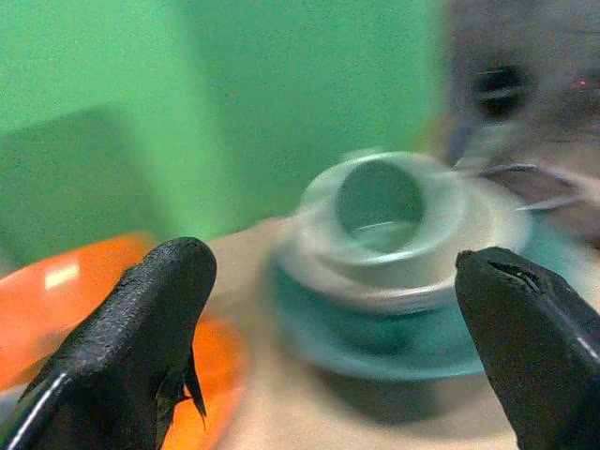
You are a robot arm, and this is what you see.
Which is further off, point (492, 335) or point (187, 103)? point (187, 103)
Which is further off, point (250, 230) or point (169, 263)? point (250, 230)
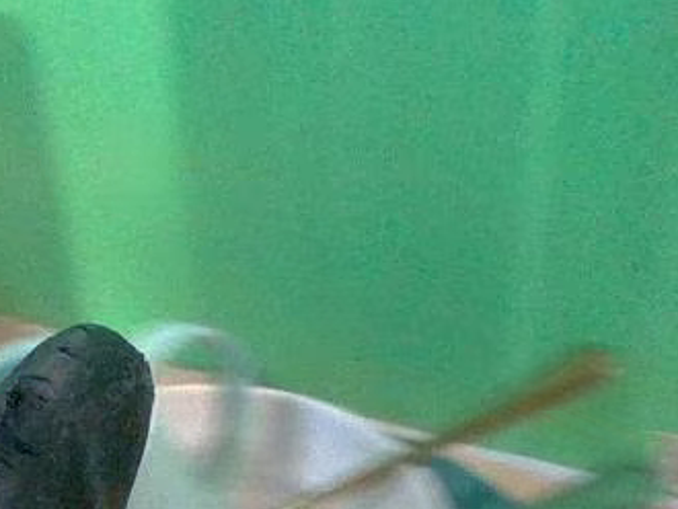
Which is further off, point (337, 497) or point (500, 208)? point (500, 208)
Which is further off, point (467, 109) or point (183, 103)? point (183, 103)
